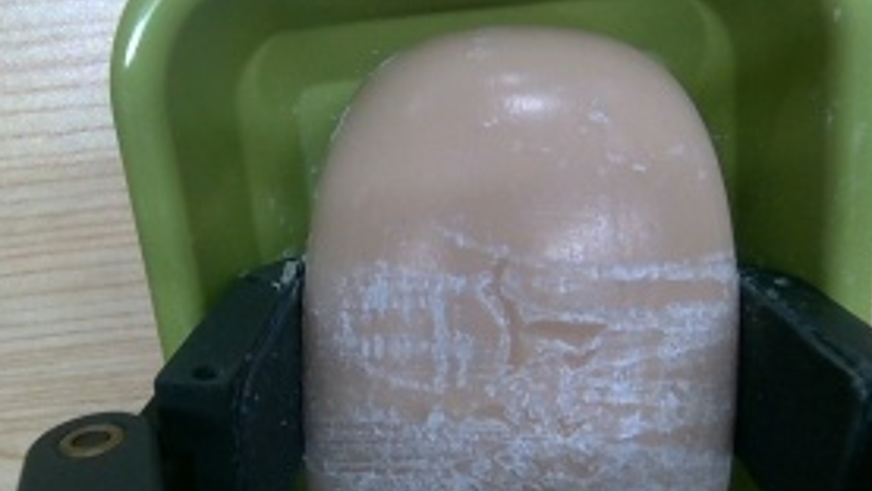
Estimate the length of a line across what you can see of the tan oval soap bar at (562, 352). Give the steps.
Physical size ≈ 4.9 cm
Endpoints: (306, 352), (735, 352)
Size in the image = 735 − 306 = 429 px
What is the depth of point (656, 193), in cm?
7.4
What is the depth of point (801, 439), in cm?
7.2
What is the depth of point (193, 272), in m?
0.087
